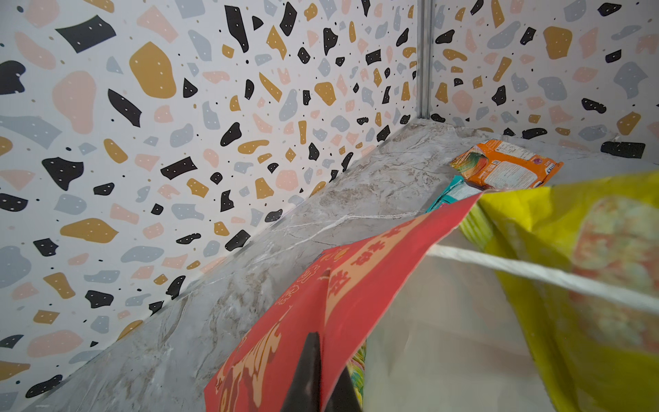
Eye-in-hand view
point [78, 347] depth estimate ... 40.8 cm
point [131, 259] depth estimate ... 40.7 cm
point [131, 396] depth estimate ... 34.9 cm
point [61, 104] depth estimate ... 28.8 cm
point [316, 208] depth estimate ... 53.6 cm
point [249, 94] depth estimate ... 41.8 cm
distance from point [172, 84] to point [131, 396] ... 44.8 cm
